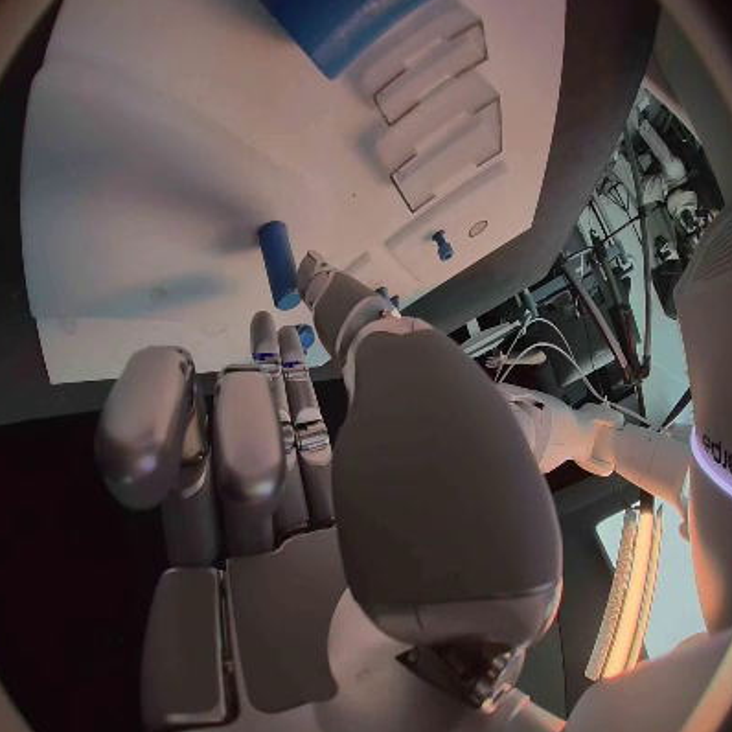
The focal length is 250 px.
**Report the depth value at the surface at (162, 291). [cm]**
12.4

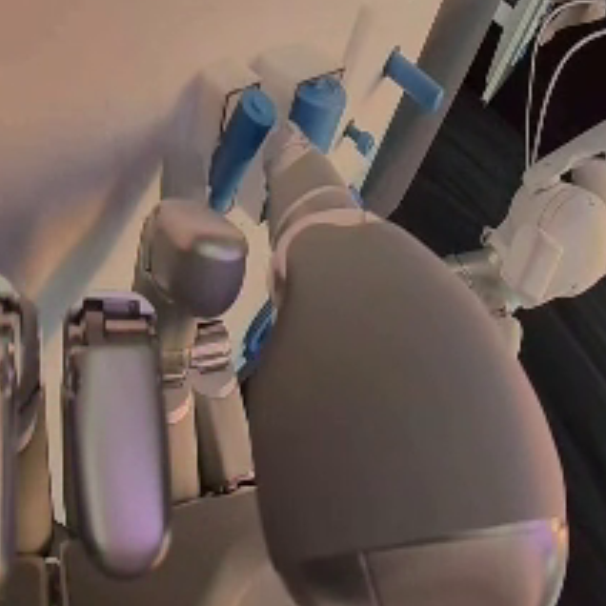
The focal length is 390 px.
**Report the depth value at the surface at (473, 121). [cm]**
196.2

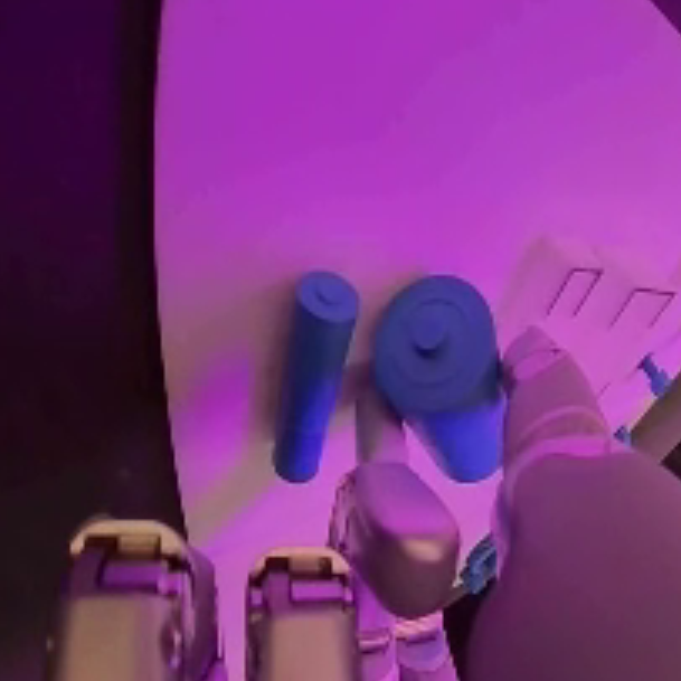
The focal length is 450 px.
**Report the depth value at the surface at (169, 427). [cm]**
11.6

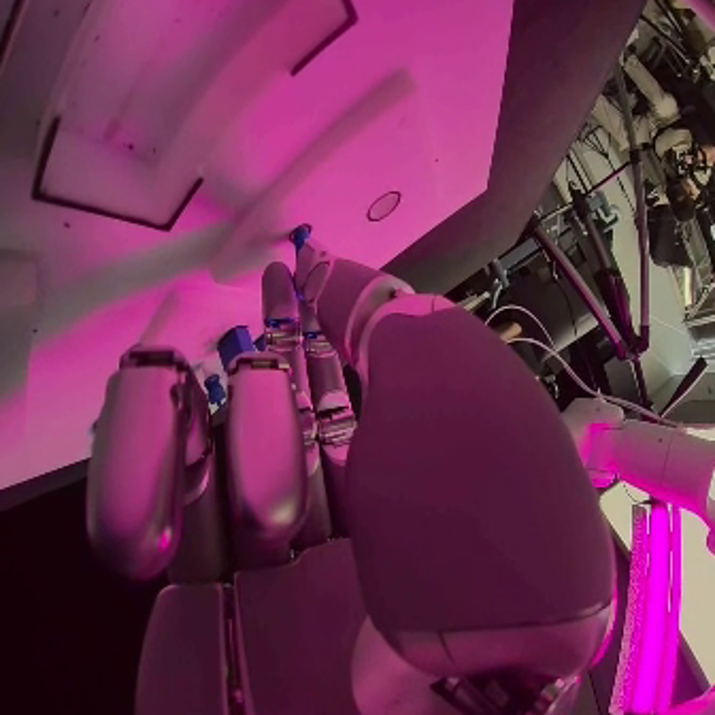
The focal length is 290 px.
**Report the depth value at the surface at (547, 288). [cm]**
130.9

